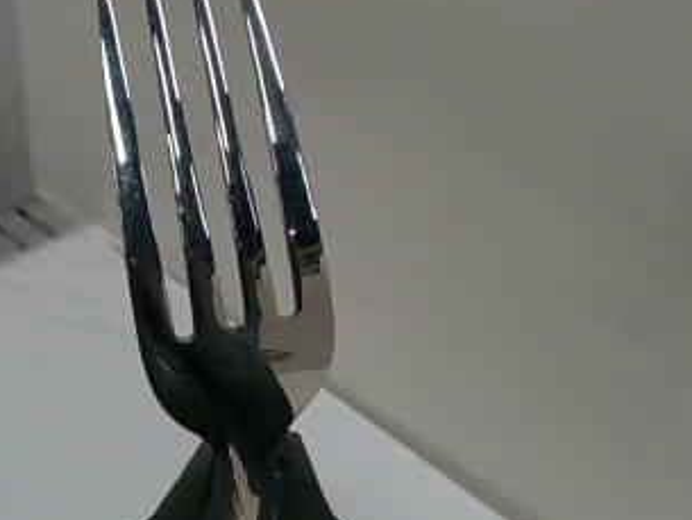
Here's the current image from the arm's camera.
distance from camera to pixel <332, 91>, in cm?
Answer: 54.8 centimetres
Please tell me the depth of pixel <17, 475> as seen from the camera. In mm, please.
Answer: 550 millimetres
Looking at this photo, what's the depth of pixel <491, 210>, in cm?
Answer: 50.6 centimetres
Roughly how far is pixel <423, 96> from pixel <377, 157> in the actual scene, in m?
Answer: 0.053 metres
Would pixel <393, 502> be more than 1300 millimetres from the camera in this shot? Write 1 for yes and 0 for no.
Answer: 0
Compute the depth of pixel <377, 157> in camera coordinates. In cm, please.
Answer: 54.4 centimetres
